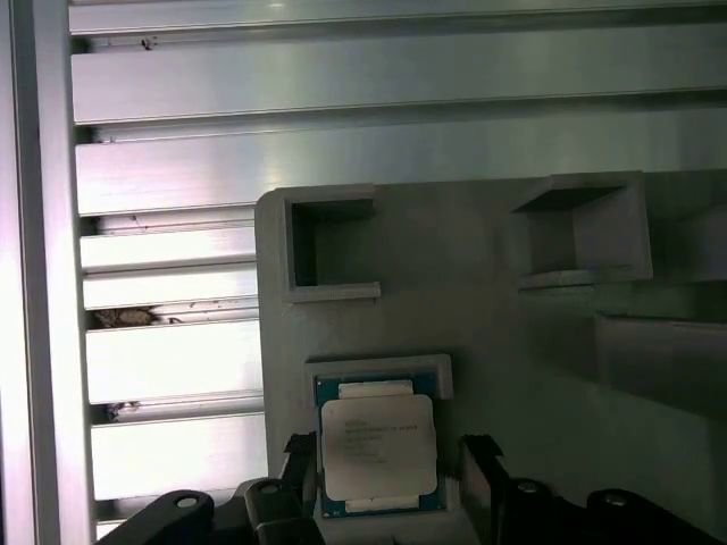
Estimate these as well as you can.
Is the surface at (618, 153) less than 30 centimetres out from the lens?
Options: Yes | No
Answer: Yes
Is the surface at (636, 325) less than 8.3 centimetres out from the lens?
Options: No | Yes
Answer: No
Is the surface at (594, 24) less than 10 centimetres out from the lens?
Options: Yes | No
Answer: No
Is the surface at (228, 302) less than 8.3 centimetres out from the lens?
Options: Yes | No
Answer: No
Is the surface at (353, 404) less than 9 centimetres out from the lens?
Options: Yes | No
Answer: No
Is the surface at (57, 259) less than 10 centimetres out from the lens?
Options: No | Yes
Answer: No
